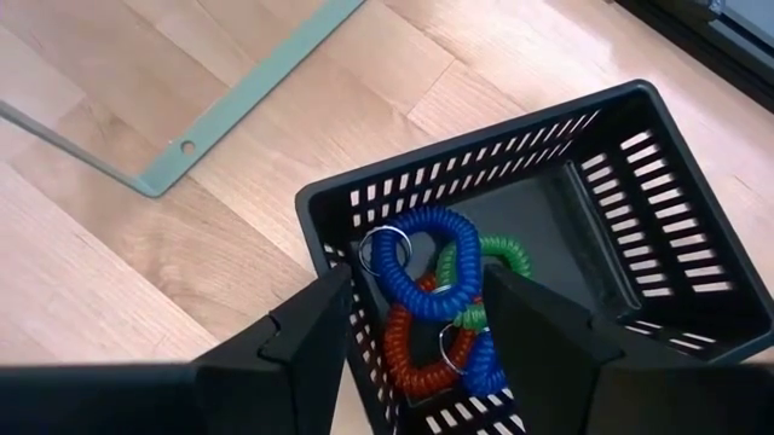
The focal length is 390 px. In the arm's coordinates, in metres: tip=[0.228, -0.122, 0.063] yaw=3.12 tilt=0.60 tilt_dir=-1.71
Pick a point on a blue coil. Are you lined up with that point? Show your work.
Blue coil: pixel (485, 382)
Going straight down, the gripper lands at: (400, 292)
Error right in the picture ~ 0.035 m
Error up in the picture ~ -0.036 m
Picture right, in the arm's axes = (cos(yaw), sin(yaw)) = (cos(3.12), sin(3.12)) = (-1.000, 0.022)
Picture up, in the arm's axes = (-sin(yaw), cos(yaw)) = (-0.022, -1.000)
Move = error right * picture right + error up * picture up = 0.035 * (-1.000, 0.022) + (-0.036) * (-0.022, -1.000) = (-0.034, 0.037) m
New position = tip + move = (0.228, -0.122) + (-0.034, 0.037) = (0.194, -0.085) m
Length of the move = sqrt((-0.034)**2 + 0.037**2) = 0.050 m
Lined up (within 0.02 m)? 0.050 >= 0.02, so no
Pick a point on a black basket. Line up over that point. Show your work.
Black basket: pixel (576, 179)
Going straight down, the gripper lands at: (400, 292)
Error right in the picture ~ 0.096 m
Error up in the picture ~ 0.060 m
Picture right, in the arm's axes = (cos(yaw), sin(yaw)) = (cos(3.12), sin(3.12)) = (-1.000, 0.022)
Picture up, in the arm's axes = (-sin(yaw), cos(yaw)) = (-0.022, -1.000)
Move = error right * picture right + error up * picture up = 0.096 * (-1.000, 0.022) + 0.060 * (-0.022, -1.000) = (-0.097, -0.058) m
New position = tip + move = (0.228, -0.122) + (-0.097, -0.058) = (0.131, -0.180) m
Length of the move = sqrt((-0.097)**2 + (-0.058)**2) = 0.113 m
Lined up before moving (within 0.02 m)? 0.113 >= 0.02, so no
